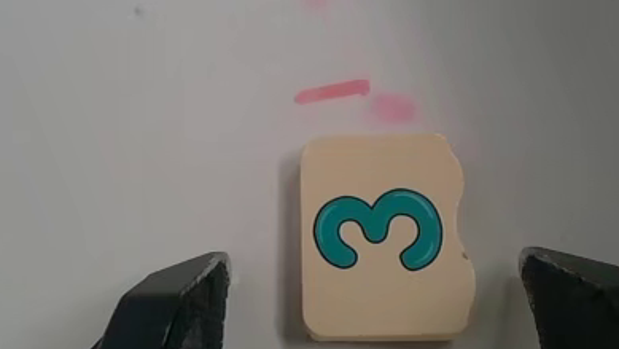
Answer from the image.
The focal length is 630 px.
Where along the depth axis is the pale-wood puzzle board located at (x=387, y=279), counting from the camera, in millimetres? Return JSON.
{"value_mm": 101}
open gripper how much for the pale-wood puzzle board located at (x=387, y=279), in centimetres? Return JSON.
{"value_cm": 2.6}
